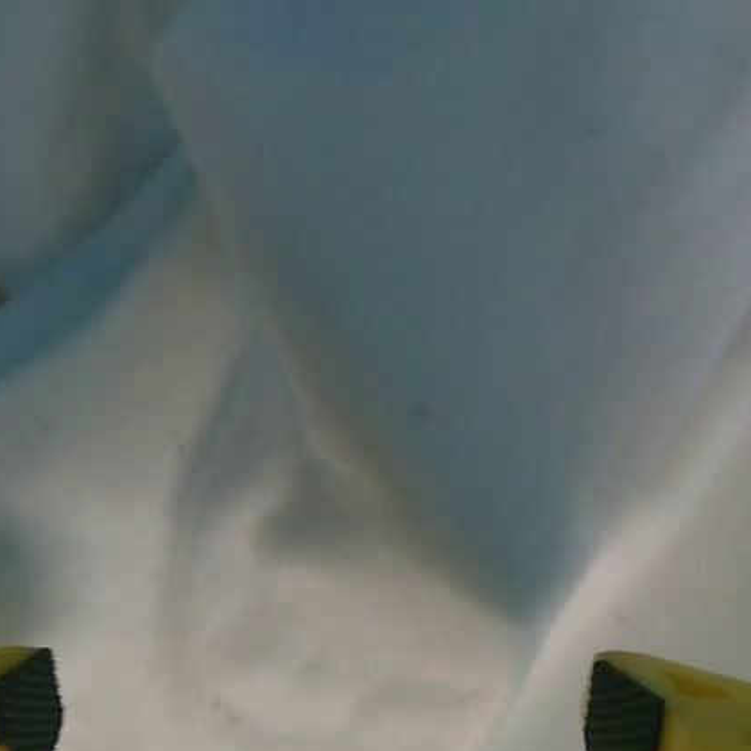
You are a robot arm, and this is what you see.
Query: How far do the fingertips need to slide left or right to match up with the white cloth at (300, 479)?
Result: 0.003 meters left
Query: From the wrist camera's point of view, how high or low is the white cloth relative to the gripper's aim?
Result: 0.011 meters up
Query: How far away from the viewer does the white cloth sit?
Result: about 0.120 meters
